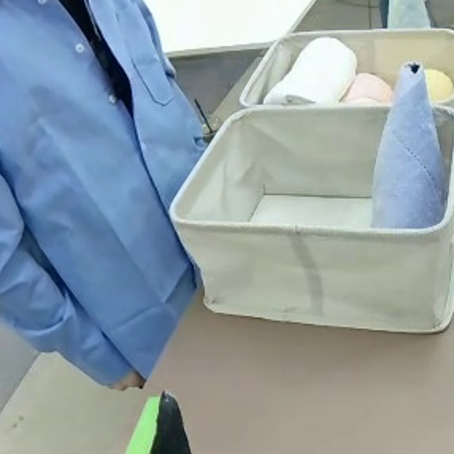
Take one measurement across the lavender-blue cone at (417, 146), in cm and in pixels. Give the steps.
Actual size ≈ 6.4 cm
Endpoints: (380, 146), (440, 146)
Apparent size = 440 - 380 = 60 px
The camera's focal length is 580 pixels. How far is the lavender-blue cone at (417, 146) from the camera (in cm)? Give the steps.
Distance from the camera = focal length · actual size / apparent size = 580 · 6.4 / 60 = 61.9 cm
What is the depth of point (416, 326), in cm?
56.4
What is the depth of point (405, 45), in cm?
81.5
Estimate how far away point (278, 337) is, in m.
0.603
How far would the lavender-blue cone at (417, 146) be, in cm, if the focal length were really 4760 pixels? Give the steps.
Distance from the camera = focal length · actual size / apparent size = 4760 · 6.4 / 60 = 507.7 cm
